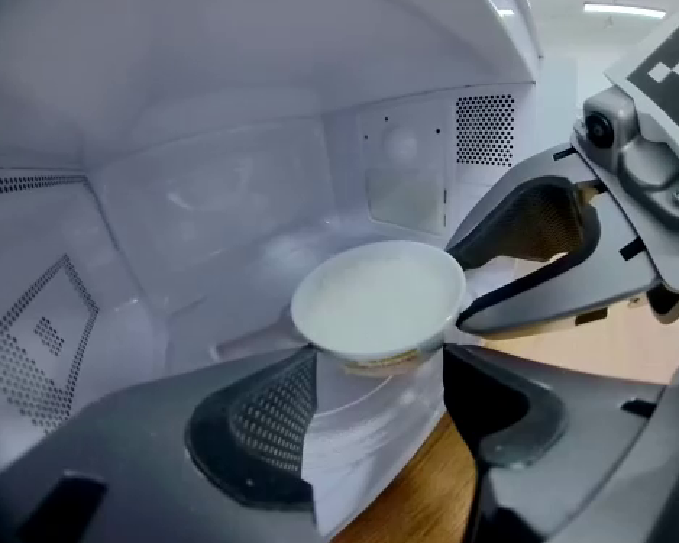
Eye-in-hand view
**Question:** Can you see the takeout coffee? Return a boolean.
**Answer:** False

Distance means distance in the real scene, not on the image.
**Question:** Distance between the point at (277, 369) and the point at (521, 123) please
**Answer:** 20.5 cm.

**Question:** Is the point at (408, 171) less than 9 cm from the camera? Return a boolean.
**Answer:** False

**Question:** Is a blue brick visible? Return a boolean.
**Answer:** False

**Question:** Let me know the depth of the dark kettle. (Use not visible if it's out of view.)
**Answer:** not visible

